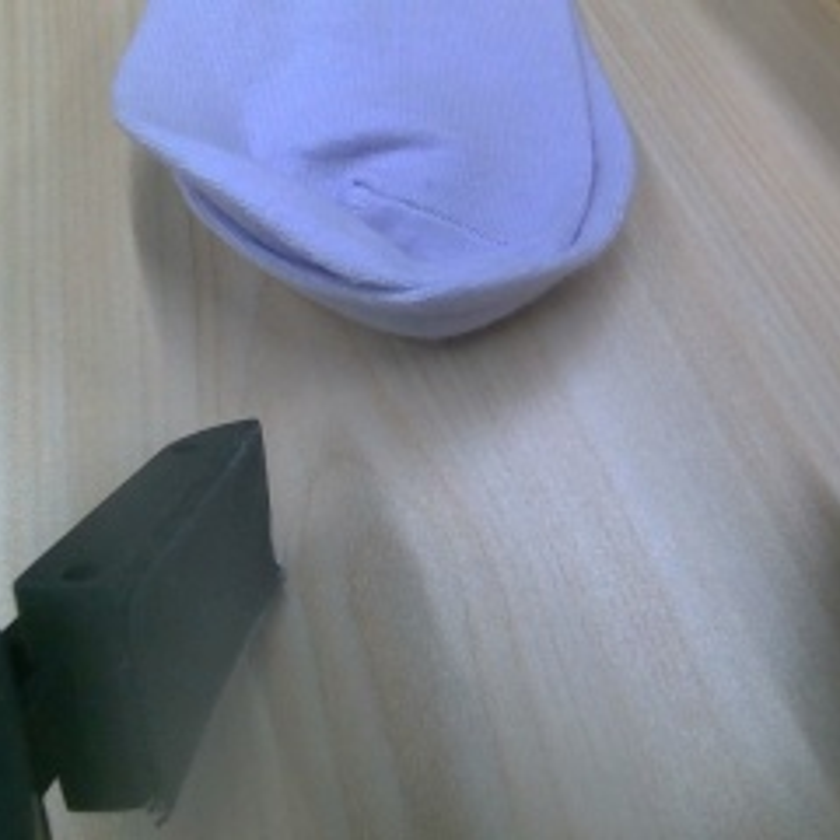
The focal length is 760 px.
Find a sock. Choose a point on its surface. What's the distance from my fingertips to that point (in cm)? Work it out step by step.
Where the fingertips would meet: at (555, 463), depth: about 11.2 cm
Sock: at (390, 141), depth: about 12.6 cm
Ahead = object depth - fingertip depth = 12.6 - 11.2 = 1.4 cm
Right of the fingertips: about -2.6 cm
Down from the fingertips: about -5.3 cm
Straight-line distance = sqrt(ahead^2 + right^2 + down^2) = sqrt(1.4^2 + (-2.6)^2 + (-5.3)^2) = 6.1 cm
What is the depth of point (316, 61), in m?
0.137
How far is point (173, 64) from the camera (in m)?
0.117
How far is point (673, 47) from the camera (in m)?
0.156
